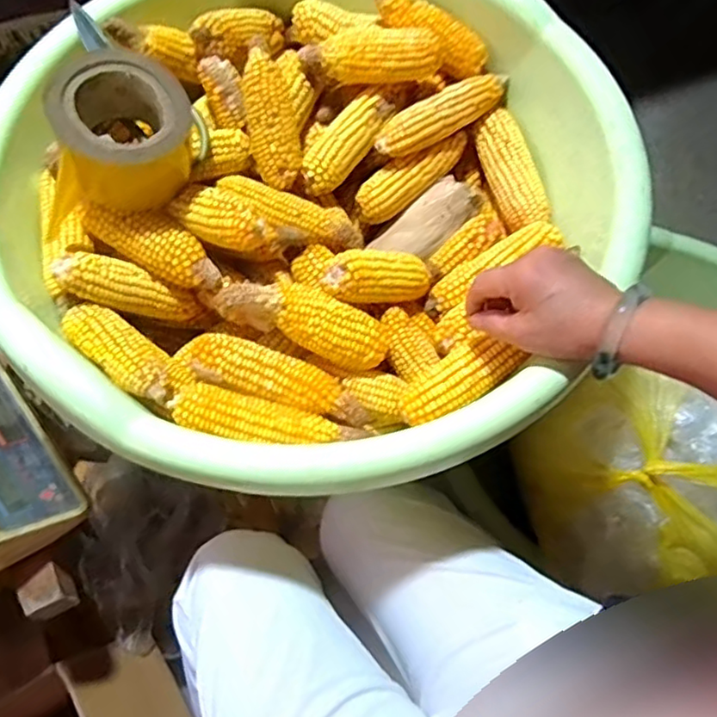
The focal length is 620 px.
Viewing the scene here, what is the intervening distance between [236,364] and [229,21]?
1.177 ft

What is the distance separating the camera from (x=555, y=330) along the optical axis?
17.12 inches

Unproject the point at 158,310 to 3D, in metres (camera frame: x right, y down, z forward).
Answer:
(-0.184, -0.044, 0.563)

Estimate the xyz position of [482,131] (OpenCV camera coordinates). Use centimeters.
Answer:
(12.6, -23.4, 66.2)

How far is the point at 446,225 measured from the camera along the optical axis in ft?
2.162

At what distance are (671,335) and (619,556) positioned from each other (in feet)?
1.175

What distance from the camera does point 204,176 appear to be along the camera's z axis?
594 millimetres

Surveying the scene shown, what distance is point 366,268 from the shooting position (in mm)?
546

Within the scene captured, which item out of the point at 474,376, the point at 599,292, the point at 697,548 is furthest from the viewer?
the point at 697,548

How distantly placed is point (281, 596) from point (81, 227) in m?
0.370

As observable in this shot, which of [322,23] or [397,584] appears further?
[322,23]

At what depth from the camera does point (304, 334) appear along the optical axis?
538 millimetres

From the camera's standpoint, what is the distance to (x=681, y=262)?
994 mm

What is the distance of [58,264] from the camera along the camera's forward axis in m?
0.512

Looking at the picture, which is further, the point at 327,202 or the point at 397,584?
the point at 327,202

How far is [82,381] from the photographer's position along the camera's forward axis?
42.9 cm

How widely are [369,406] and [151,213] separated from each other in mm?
263

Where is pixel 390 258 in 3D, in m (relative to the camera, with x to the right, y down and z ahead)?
(0.028, -0.090, 0.570)

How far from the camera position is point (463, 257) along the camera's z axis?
636 mm

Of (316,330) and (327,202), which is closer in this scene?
(316,330)

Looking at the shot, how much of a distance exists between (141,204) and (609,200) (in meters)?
0.402

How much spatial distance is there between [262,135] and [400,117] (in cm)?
13.8

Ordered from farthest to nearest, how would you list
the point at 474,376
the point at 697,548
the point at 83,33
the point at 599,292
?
the point at 697,548
the point at 83,33
the point at 474,376
the point at 599,292
